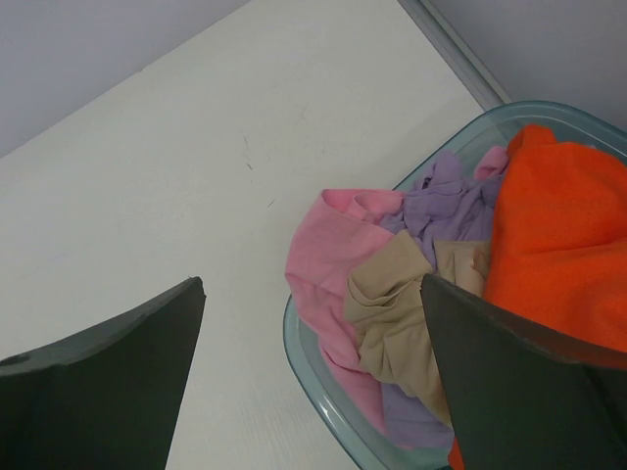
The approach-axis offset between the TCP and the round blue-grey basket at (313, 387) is 34 millimetres.
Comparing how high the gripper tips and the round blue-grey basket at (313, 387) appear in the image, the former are higher.
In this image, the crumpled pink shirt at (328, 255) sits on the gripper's right.
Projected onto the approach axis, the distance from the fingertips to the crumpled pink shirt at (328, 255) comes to 125 millimetres.
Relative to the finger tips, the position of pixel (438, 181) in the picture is higher.
